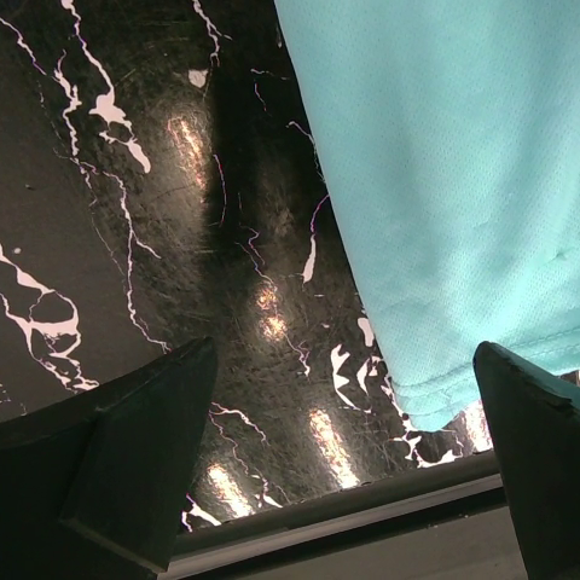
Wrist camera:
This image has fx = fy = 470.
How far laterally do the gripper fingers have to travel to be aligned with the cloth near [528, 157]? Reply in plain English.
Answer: It's 61 mm to the right.
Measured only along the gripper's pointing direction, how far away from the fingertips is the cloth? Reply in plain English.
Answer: About 55 mm.
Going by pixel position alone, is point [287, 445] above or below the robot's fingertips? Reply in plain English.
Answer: Point [287, 445] appears below the robot's fingertips in the shot.
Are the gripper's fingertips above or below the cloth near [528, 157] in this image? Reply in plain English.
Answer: The gripper's fingertips appear below the cloth near [528, 157] in the image.
